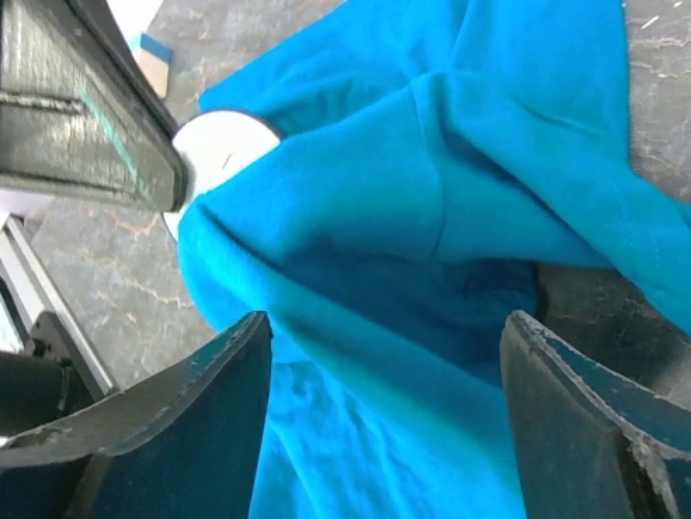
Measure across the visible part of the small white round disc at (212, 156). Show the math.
Actual size ≈ 1.8 cm
Edge pixels: (188, 123), (228, 178)
Size in pixels = √((228 - 188)² + (178 - 123)²) = 68 px
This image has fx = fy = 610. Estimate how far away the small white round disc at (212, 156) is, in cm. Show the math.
Depth = focal length × actual size / size in pixels = 610 × 1.8 / 68 = 16.1 cm
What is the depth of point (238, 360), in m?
0.115
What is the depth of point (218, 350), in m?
0.114
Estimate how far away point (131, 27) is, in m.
0.682
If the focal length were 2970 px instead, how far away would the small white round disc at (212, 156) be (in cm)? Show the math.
Depth = focal length × actual size / size in pixels = 2970 × 1.8 / 68 = 78.6 cm
